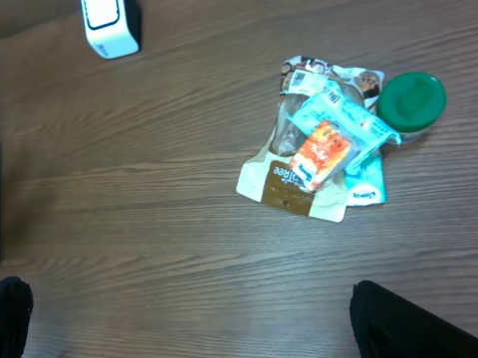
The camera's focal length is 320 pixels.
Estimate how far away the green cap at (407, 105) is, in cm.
33.9
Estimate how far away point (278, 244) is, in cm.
46.9
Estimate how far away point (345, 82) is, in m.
0.443
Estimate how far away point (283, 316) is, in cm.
45.0
